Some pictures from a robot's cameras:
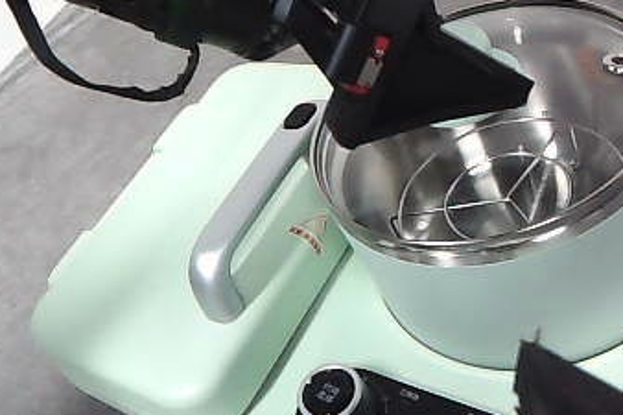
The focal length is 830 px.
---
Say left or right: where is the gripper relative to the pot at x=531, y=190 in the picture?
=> left
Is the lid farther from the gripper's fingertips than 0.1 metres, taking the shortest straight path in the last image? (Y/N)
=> Y
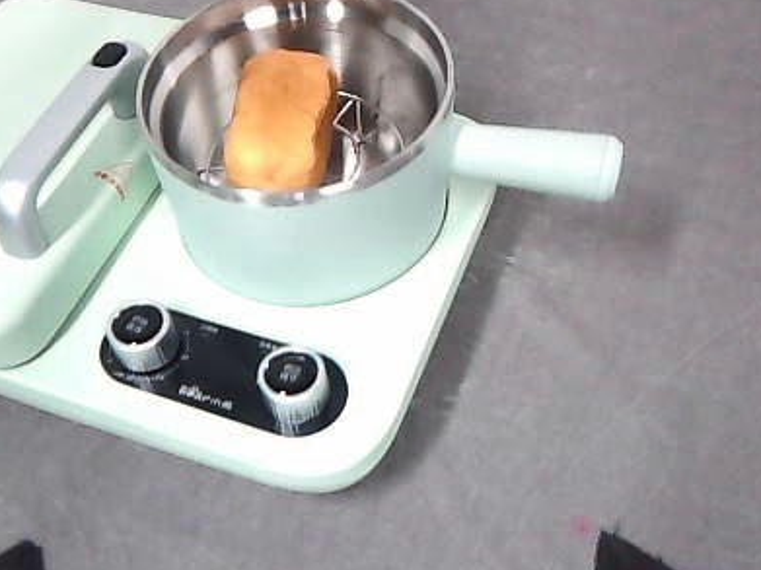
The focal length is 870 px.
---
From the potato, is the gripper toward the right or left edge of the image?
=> right
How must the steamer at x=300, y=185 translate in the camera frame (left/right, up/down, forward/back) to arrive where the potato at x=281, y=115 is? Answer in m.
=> 0.009 left / 0.033 up / 0.004 back
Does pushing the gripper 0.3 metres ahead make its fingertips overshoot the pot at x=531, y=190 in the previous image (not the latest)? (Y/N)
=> Y
